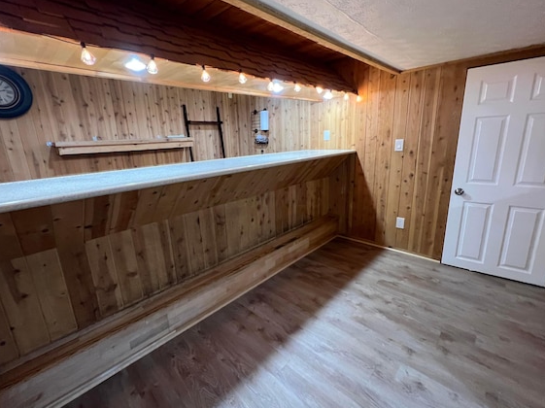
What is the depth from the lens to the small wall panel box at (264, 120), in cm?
414.1
